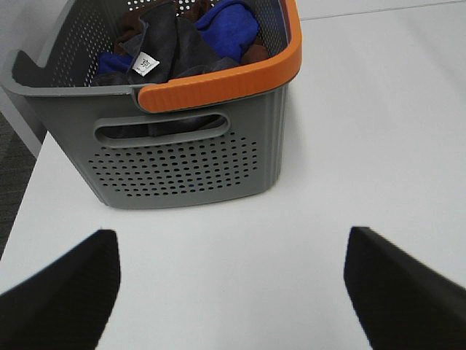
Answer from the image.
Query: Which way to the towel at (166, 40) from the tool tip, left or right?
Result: left
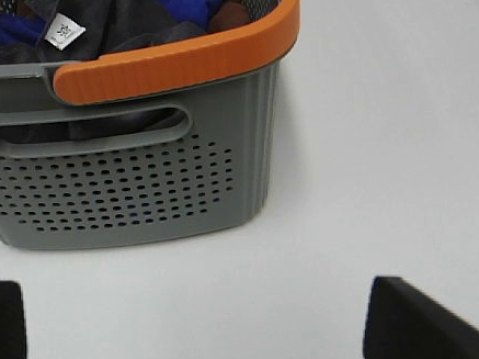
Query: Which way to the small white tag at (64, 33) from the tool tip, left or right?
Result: left
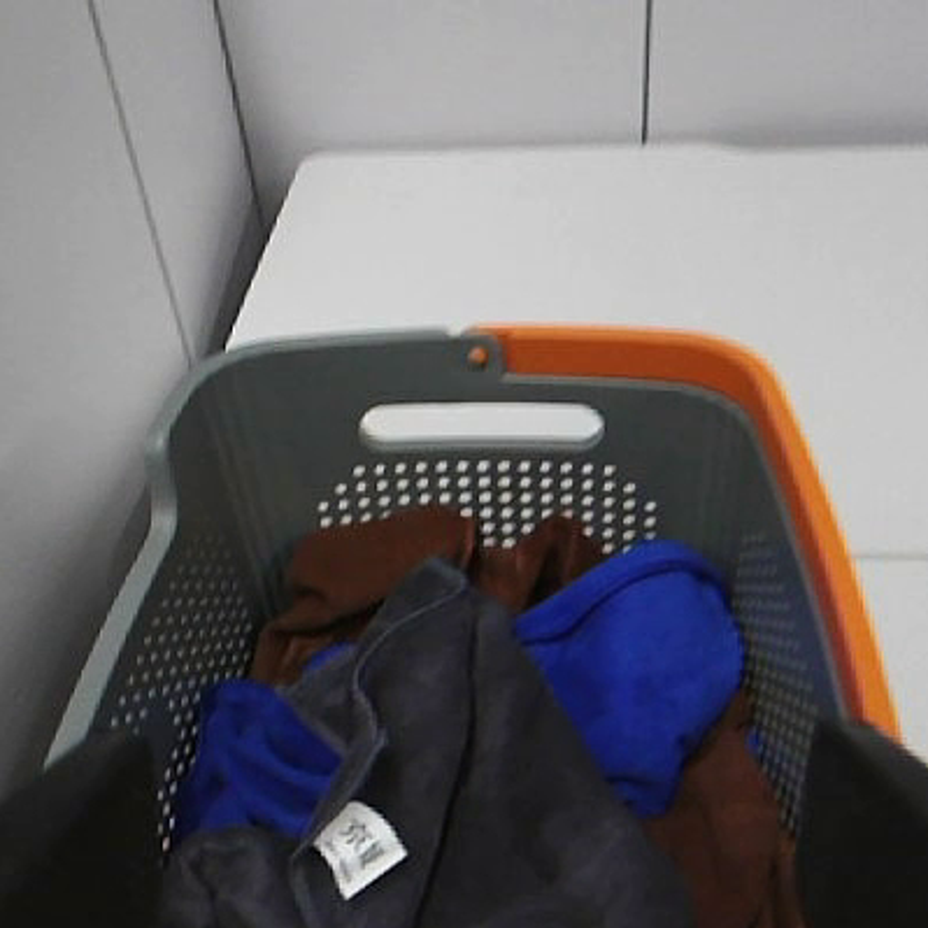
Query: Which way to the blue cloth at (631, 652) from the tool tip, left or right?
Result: right
